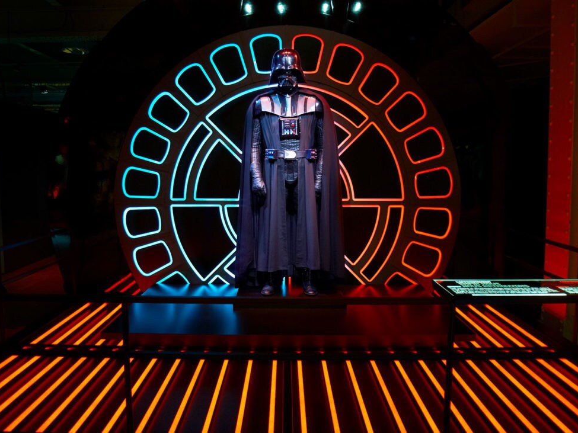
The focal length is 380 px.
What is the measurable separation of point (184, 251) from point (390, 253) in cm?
232

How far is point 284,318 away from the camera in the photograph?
320 cm

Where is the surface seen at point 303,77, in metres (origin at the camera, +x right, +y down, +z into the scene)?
(0.13, -1.20, 3.29)

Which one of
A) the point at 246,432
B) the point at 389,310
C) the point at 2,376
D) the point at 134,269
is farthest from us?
the point at 134,269

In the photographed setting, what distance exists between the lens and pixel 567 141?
3706mm

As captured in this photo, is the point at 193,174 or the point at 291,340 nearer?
the point at 291,340

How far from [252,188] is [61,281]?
4.30 metres

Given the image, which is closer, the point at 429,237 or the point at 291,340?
the point at 291,340

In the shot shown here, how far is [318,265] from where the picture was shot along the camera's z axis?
10.8 feet

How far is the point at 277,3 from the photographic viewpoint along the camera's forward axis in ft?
13.1

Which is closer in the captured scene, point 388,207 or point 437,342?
point 437,342

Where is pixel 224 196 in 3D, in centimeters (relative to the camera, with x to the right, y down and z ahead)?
(-72, -22, 427)

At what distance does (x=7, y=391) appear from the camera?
2451 mm

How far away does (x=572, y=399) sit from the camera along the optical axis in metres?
2.41

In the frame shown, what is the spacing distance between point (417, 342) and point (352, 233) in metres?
1.56

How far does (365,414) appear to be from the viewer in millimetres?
2251

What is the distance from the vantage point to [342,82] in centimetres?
412

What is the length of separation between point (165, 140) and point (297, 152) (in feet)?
5.76

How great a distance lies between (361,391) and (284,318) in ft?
3.08

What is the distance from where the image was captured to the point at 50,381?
2.58 m

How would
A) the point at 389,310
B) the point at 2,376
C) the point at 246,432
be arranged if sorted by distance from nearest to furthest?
the point at 246,432, the point at 2,376, the point at 389,310

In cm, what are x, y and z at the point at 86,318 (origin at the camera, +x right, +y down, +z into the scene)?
(-196, 99, 367)

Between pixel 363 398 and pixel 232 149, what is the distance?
285 centimetres
